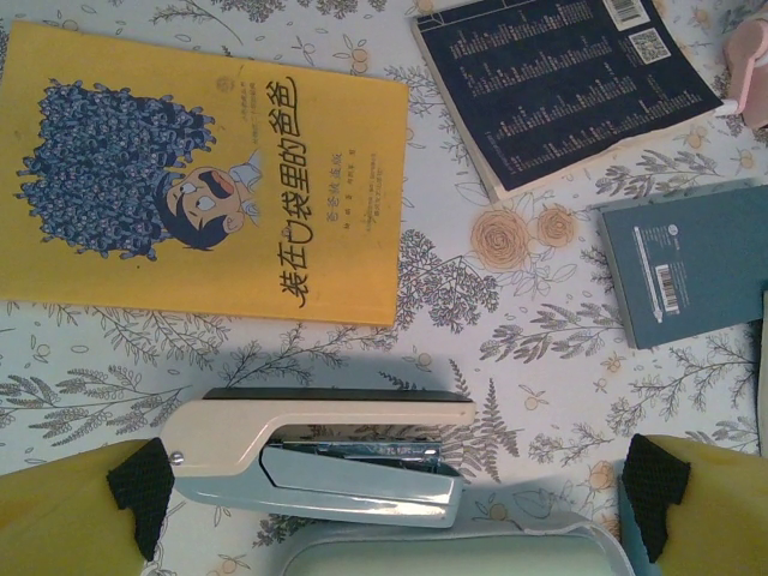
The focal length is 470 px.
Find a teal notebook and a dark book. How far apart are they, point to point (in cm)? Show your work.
Teal notebook: pixel (690, 258), depth ≈ 31.0 cm
Dark book: pixel (564, 84), depth ≈ 31.1 cm
Difference in the image plane ≈ 14.4 cm
Depth difference = 31.1 - 31.0 = 0.1 cm
Total distance = sqrt(difference in the image plane^2 + depth difference^2) = sqrt(14.4^2 + 0.1^2) = 14.4 cm
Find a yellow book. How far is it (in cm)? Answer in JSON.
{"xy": [204, 180], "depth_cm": 24.9}
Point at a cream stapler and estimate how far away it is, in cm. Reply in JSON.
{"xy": [318, 462], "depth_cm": 22.2}
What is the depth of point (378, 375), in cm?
26.9
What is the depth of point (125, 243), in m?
0.238
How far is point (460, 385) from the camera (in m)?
0.279
